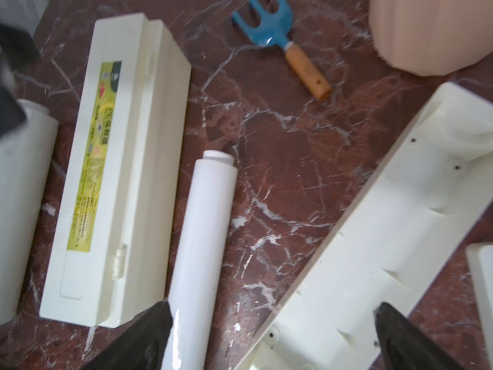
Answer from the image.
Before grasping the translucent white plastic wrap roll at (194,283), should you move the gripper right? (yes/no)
no
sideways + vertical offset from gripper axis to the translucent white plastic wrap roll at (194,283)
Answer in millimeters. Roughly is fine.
left by 90, down by 113
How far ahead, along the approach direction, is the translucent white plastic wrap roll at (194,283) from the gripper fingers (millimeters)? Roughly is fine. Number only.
112
